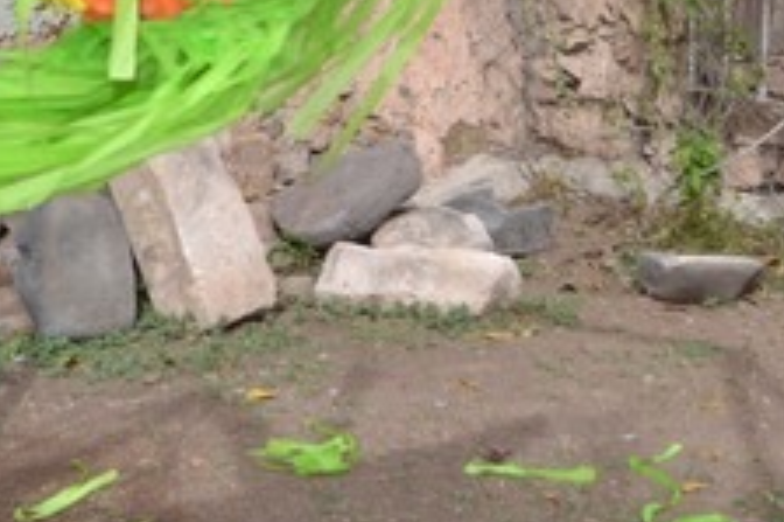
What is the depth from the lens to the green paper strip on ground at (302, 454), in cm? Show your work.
Opposite edges: (260, 459), (359, 449)
Real span across the view ≈ 18.8 cm
Apparent span = √((359 − 260)² + (459 − 449)²) = 100 px
Focal length ≈ 1830 px
Distance = focal length × real span / apparent span = 1830 × 18.8 / 100 = 344.0 cm
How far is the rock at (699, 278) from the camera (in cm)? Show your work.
Opposite edges: (631, 274), (761, 279)
Real span across the view ≈ 32.7 cm
Apparent span = √((761 − 631)² + (279 − 274)²) = 130 px
Distance = focal length × real span / apparent span = 1830 × 32.7 / 130 = 460.3 cm
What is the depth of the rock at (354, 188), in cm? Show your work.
Opposite edges: (273, 228), (420, 160)
Real span across the view ≈ 43.6 cm
Apparent span = √((420 − 273)² + (228 − 160)²) = 162 px
Distance = focal length × real span / apparent span = 1830 × 43.6 / 162 = 492.5 cm
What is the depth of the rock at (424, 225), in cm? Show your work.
Opposite edges: (370, 237), (492, 239)
Real span across the view ≈ 32.5 cm
Apparent span = √((492 − 370)² + (239 − 237)²) = 122 px
Distance = focal length × real span / apparent span = 1830 × 32.5 / 122 = 487.5 cm
